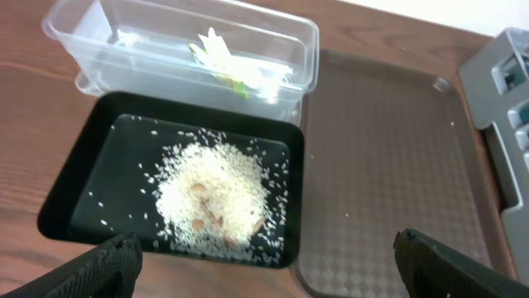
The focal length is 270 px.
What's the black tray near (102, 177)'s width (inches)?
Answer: 7.3 inches
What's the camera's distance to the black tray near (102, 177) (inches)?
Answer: 12.9 inches
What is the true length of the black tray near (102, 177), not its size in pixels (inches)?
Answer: 10.7 inches
